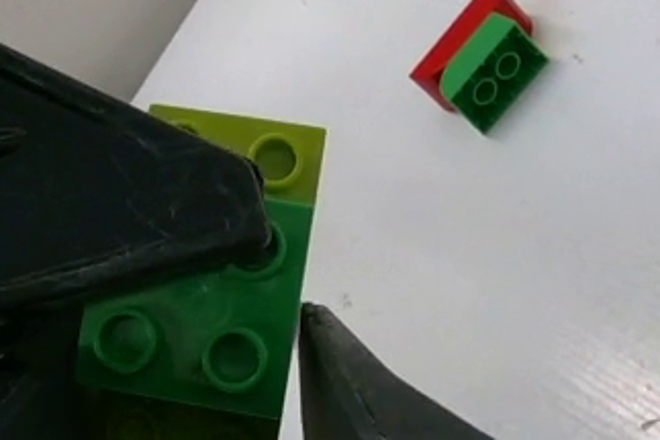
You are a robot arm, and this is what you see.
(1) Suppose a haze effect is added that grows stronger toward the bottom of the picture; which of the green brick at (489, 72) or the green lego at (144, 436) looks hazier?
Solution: The green lego
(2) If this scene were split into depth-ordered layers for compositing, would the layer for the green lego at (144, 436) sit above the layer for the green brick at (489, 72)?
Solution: Yes
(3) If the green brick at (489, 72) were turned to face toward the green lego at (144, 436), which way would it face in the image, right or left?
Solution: Left
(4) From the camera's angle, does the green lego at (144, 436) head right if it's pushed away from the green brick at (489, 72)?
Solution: No
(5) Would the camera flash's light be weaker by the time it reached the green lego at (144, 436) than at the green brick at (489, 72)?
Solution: No
